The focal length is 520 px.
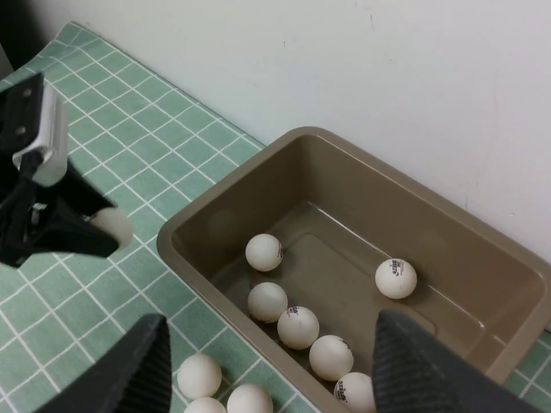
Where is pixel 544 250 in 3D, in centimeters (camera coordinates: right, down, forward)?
(23.3, 3.9, 46.3)

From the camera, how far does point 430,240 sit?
527 mm

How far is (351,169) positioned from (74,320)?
0.333m

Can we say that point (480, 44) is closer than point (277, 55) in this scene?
Yes

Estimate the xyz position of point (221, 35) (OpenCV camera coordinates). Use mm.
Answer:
(-65, -203, 620)

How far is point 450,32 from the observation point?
40.0cm

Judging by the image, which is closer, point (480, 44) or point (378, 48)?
point (480, 44)

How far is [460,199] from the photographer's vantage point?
49.8 cm

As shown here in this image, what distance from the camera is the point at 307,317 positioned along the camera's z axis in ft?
1.655

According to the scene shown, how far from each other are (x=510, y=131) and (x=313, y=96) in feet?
0.697

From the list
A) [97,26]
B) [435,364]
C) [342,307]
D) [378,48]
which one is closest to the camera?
[435,364]

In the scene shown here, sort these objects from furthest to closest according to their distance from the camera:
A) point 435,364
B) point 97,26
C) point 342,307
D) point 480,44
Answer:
point 97,26 → point 342,307 → point 480,44 → point 435,364

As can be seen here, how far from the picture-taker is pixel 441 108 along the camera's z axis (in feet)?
1.479

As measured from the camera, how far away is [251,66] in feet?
2.009

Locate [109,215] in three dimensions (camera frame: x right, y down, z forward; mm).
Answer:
(-144, 8, 447)

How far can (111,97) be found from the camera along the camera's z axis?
2.566ft

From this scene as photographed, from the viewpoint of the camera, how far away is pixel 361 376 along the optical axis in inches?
18.57

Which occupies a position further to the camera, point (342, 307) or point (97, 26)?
point (97, 26)

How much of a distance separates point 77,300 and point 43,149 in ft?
0.834

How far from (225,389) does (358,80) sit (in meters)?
0.320

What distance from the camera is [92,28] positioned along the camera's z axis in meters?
0.883

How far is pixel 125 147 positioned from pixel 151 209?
123mm

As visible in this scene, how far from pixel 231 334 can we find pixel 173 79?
1.382ft
